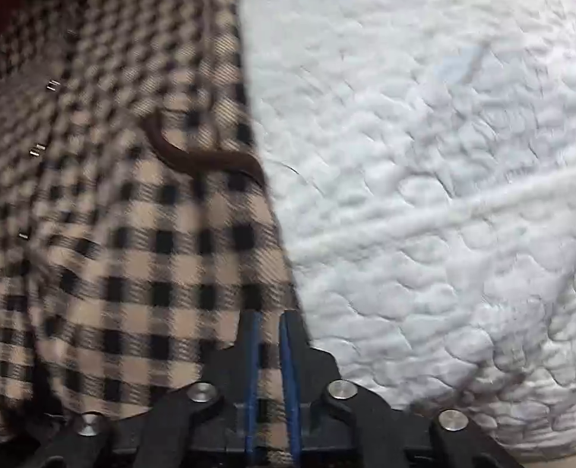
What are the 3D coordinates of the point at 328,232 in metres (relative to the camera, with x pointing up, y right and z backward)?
(0.001, 0.021, -0.187)

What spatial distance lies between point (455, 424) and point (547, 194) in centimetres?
14.7

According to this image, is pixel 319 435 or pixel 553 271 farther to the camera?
pixel 553 271

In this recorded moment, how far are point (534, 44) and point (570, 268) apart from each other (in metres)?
0.143

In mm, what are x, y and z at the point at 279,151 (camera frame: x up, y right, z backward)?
(48, -5, -208)

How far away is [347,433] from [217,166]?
6.37 inches

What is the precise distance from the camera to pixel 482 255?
16.0 cm

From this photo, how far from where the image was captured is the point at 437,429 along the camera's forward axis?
0.216 feet

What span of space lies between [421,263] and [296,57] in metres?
0.153

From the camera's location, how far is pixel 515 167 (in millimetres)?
164

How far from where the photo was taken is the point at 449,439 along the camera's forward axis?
6.2 centimetres

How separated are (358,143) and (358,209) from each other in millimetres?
38

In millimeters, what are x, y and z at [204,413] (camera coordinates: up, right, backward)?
(-40, -18, -74)

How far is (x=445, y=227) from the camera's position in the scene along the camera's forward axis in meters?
0.169

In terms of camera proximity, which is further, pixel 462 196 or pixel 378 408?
pixel 462 196

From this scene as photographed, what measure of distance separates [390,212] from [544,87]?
13.0cm

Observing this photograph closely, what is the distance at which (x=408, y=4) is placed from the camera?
0.208 m

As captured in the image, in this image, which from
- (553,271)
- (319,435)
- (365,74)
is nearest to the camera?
(319,435)

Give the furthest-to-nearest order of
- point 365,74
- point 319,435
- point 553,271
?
point 365,74 > point 553,271 > point 319,435

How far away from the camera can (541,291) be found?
5.77 inches

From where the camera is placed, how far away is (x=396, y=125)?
190 millimetres

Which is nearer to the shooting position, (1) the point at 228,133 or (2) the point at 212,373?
(2) the point at 212,373

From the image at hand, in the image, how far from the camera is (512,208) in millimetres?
160
